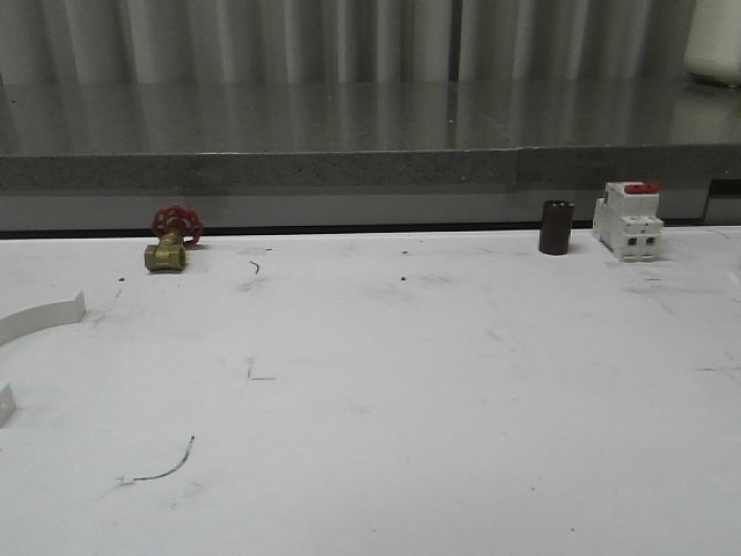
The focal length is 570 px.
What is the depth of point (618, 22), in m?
1.232
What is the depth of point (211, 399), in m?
0.384
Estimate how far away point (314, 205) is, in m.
0.658
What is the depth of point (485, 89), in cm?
125.8
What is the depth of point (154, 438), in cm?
35.0
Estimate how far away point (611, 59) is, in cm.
125.2
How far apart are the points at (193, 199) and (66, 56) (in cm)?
87.7
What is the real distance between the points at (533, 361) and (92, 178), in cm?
50.5
